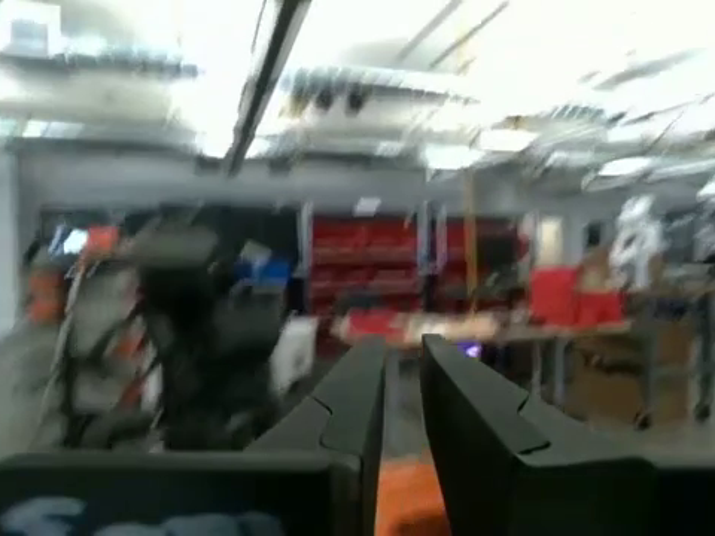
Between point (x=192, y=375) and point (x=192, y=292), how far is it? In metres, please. 0.067 metres
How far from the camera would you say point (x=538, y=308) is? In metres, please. 2.719 metres
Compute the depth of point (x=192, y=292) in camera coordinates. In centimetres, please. 37.5 centimetres
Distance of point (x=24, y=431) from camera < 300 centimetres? yes
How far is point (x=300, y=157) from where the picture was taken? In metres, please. 4.653 metres
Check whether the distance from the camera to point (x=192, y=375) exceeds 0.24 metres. yes
